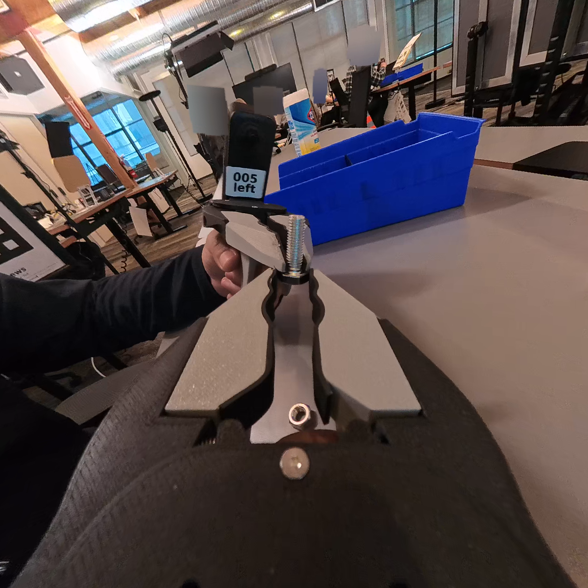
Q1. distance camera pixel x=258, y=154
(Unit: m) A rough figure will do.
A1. About 0.24 m.

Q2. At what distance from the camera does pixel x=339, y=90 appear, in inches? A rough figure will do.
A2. About 151 in.

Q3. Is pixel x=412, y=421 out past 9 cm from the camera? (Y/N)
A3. N.

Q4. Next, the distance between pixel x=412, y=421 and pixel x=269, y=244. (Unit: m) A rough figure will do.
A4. About 0.11 m.

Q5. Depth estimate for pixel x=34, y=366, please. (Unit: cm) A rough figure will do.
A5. About 33 cm.

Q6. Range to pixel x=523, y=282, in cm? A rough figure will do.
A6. About 22 cm.

